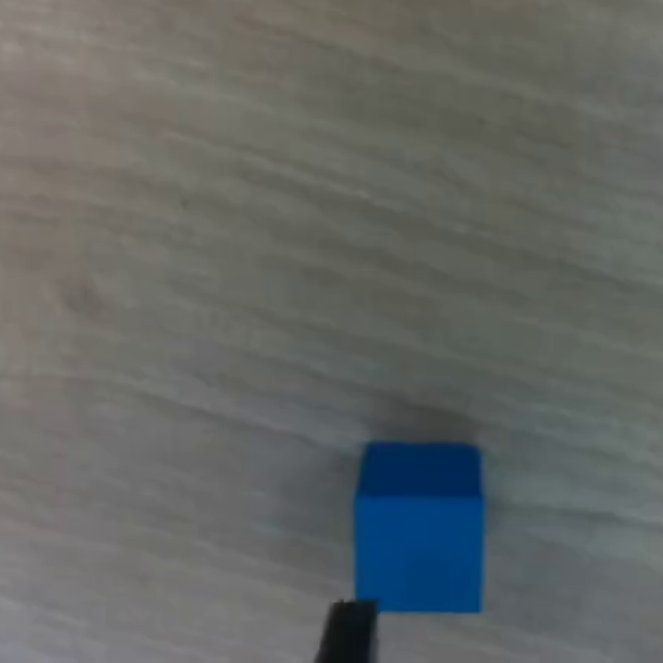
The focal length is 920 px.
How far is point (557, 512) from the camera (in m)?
0.207
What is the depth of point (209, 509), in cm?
20.6
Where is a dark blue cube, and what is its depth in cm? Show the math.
Pixel: (420, 526)
Edge pixels: (419, 444), (419, 612)
Apparent size = 612 - 444 = 168 px
Real size ≈ 3.4 cm
Depth = focal length * real size / apparent size = 920 * 3.4 / 168 = 18.6 cm
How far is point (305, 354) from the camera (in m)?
0.196
